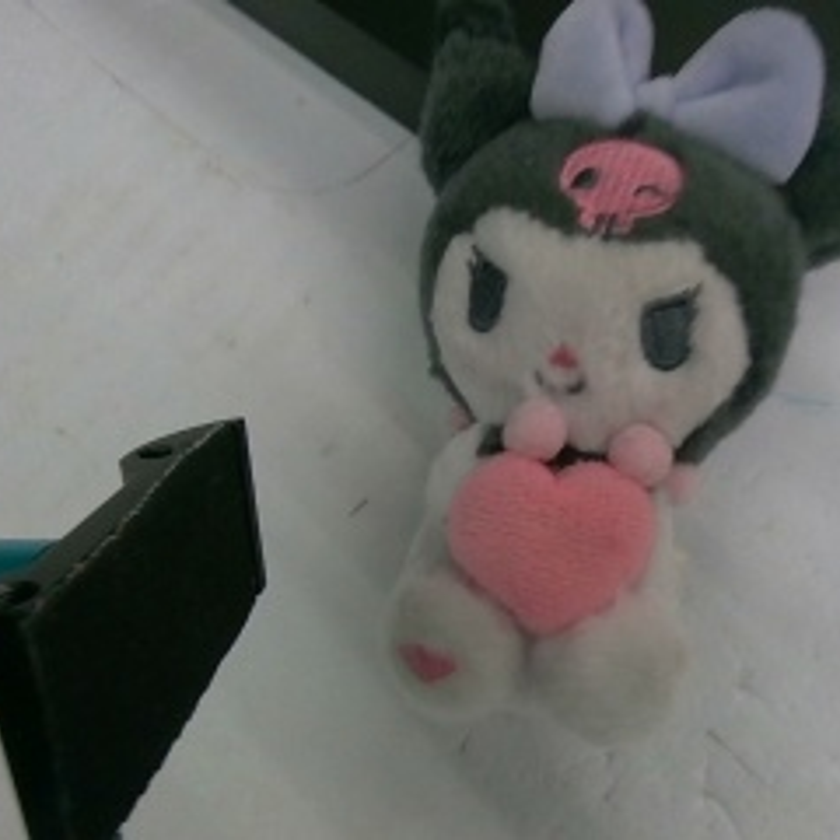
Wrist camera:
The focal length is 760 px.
Which way, up or down in the image, would the small plush toy at pixel (649, 197) have to slide to end up at the pink heart at pixel (551, 530)?
[A] down
[B] up
A
is a 1.6 inches opening between the fingers too small for the pink heart at pixel (551, 530)?
[A] No
[B] Yes
A
Horizontal centring check: should the pink heart at pixel (551, 530) move left or right, with the camera held still?
[A] right
[B] left
B
